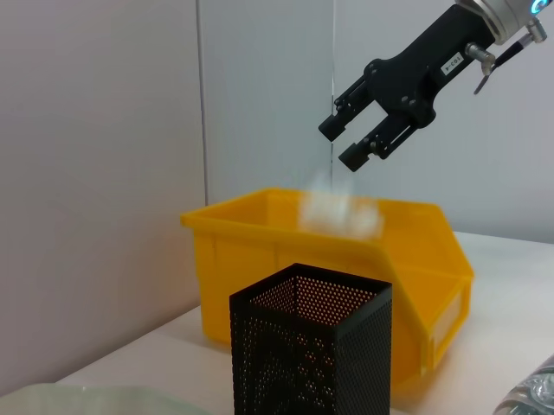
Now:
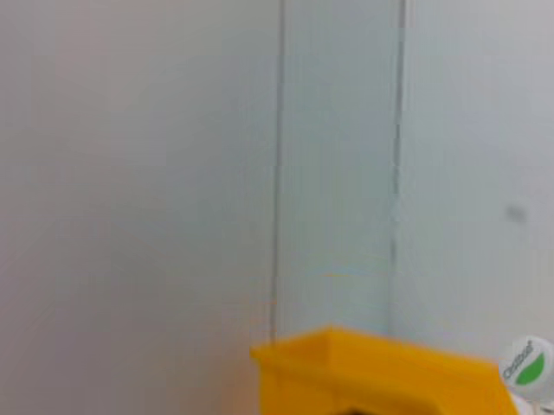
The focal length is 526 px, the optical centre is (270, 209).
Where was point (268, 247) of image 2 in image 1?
[191, 104]
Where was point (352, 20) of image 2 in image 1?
out of view
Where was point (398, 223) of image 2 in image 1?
[332, 75]
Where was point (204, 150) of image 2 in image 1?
out of view
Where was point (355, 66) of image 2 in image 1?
out of view
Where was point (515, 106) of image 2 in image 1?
out of view
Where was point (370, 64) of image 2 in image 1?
out of view
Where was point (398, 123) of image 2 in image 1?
out of view
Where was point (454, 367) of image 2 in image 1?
[396, 212]
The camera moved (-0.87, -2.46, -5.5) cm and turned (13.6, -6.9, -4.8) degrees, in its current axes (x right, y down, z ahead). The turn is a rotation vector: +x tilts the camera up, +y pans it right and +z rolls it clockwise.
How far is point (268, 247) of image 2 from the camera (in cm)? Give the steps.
Same point in image 1: (191, 104)
Lens distortion: small
With the camera's turn undone = (191, 104) rotated by (-13.6, 6.9, 4.8) degrees = (260, 227)
Disparity in y = 227 - 247 = -20 px
Pixels from centre = 227 - 209 = 18 px
Depth = (focal length * move down - pixels from centre * move ahead) / disparity = (526 * (-2.46) - 18 * (-5.5)) / (-20) = (-1293.96 - (-99)) / (-20) = -1194.96 / (-20) = 59.7 cm
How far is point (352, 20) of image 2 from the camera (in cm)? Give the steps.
Same point in image 1: out of view, so can't triangulate
Depth: about 74.0 cm
